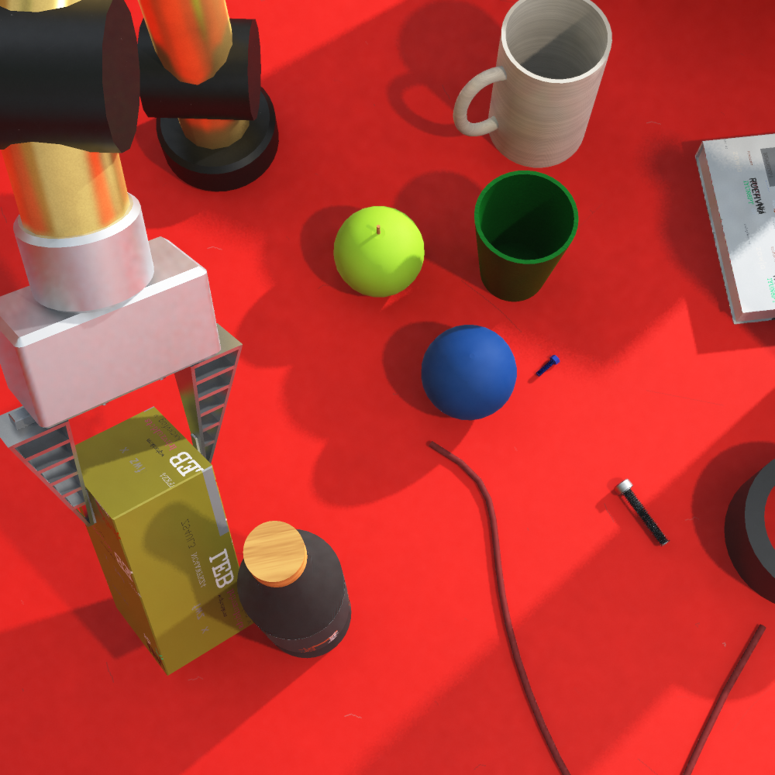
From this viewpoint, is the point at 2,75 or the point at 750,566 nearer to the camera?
the point at 2,75

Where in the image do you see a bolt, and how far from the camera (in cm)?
(548, 365), 81.8 cm

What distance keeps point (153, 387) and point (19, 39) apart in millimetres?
370

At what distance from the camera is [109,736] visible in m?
0.741

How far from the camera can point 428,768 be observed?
73.4cm

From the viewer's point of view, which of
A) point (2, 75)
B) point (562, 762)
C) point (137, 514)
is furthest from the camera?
point (562, 762)

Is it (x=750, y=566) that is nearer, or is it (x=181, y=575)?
(x=181, y=575)

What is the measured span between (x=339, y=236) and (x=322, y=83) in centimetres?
16.7

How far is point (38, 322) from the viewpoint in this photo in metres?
0.554

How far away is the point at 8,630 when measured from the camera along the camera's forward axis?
0.763 m

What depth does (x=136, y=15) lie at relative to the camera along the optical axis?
922 mm

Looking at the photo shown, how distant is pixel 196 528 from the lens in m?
0.651

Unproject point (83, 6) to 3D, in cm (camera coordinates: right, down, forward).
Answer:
(-13.2, -16.5, 48.8)

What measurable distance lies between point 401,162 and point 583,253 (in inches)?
6.23

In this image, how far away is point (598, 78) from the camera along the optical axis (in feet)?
2.589

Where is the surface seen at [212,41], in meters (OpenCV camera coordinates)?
(-0.113, -0.223, 0.727)

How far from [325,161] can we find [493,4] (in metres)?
0.199

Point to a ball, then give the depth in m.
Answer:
(469, 372), 0.753 m

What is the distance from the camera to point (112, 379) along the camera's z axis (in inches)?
22.95
